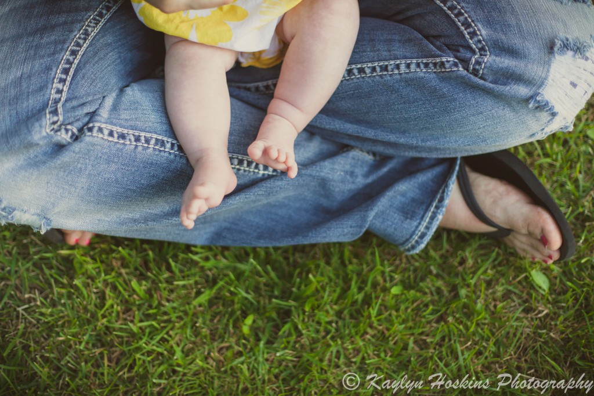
distance the black flip flop @ (520, 180) to the surface at (210, 56): 45.4 centimeters.
depth of the surface at (210, 56): 76.0 centimeters.
further back: the surface at (29, 59) or the black flip flop @ (520, 180): The black flip flop @ (520, 180).
distance from camera to the surface at (522, 174): 89.0 centimeters.
dist the surface at (522, 174) to the surface at (410, 101): 21.1 centimeters.
distance from camera to the surface at (410, 101): 79.9 centimeters.
